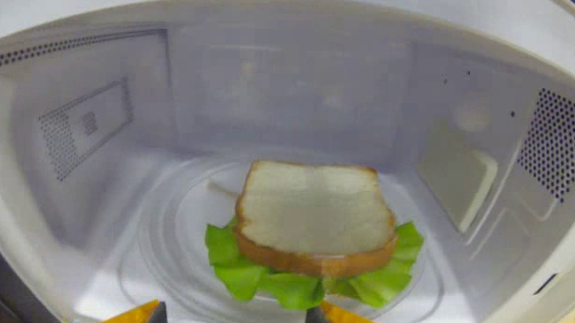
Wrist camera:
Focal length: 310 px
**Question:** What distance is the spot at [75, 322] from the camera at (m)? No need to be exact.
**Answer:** 0.13

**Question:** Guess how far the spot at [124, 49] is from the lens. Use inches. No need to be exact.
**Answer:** 8

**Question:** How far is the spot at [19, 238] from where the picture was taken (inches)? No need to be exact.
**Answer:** 4

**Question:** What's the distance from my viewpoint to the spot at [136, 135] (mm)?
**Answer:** 245

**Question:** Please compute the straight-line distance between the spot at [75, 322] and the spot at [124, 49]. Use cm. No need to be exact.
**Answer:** 24

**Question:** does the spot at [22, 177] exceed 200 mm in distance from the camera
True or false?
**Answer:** false

